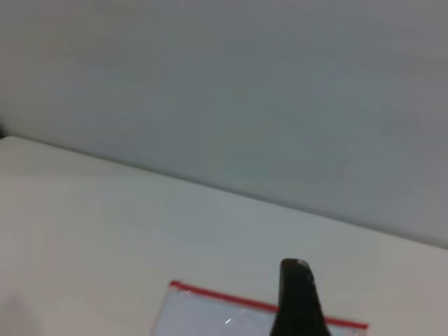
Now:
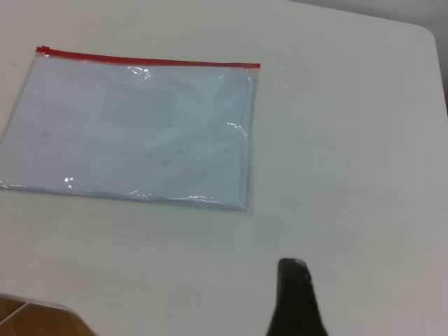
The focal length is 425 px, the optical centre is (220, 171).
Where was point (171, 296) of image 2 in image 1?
out of view
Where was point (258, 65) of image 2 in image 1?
[365, 326]
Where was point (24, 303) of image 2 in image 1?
out of view
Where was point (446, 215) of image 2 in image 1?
out of view
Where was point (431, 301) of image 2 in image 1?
out of view
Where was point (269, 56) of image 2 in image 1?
[376, 316]
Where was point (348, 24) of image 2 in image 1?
out of view
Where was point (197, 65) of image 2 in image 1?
hidden
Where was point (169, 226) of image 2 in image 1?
out of view
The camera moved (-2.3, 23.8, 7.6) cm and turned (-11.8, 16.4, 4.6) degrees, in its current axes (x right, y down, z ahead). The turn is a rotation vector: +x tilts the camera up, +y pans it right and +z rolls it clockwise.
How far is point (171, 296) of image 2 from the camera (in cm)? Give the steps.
Match in image 1: out of view, so can't triangulate
Depth ~ 44.7 cm
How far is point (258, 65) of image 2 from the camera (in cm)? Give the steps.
Match in image 1: (365, 326)
Lens distortion: small
Without the rotation = (365, 326) rotated by (11.8, -16.4, -4.6) degrees = (241, 220)
Disparity in y = 220 - 65 = 155 px
Pixels from centre = 220 - 171 = 49 px
Depth = (focal length * move down - pixels from centre * move ahead) / disparity = (425 * 23.8 - 49 * 7.6) / 155 = (10115 - 372.4) / 155 = 9742.6 / 155 = 62.9 cm
